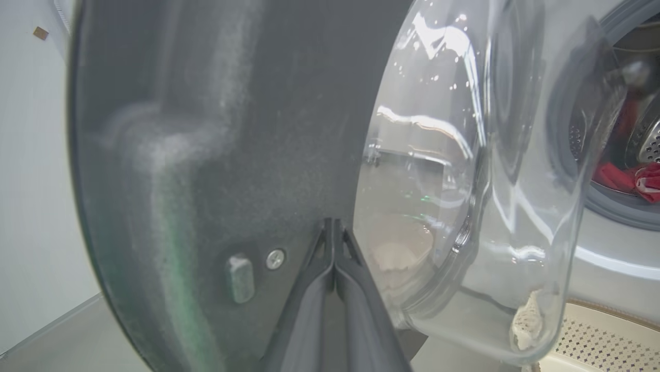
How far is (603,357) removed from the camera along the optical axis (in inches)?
15.75

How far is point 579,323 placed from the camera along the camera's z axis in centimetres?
40.4

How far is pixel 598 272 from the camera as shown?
37.6 centimetres

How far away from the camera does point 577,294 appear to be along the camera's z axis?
40.9 centimetres

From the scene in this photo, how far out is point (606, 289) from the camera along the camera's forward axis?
1.244 ft

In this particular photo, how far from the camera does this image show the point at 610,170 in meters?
0.373

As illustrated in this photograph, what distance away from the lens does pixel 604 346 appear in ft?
1.306
